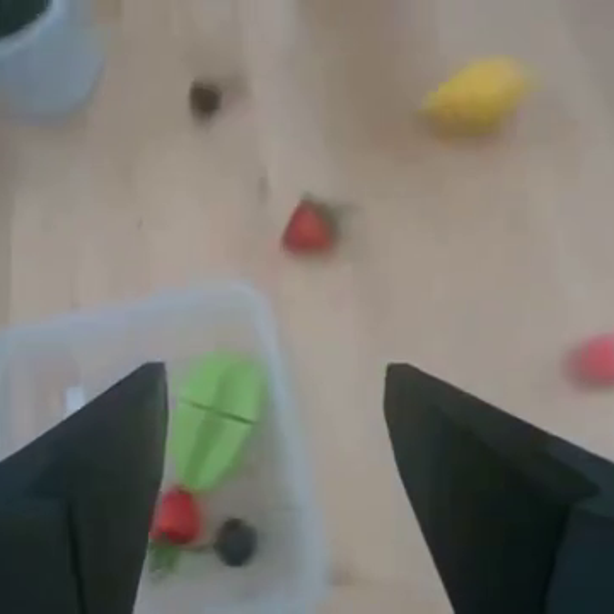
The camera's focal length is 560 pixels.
The strawberry seen at (x=311, y=224) sits 35.4 centimetres from the camera.
From the image, the width of the strawberry seen at (x=311, y=224) is estimated at 3.1 centimetres.
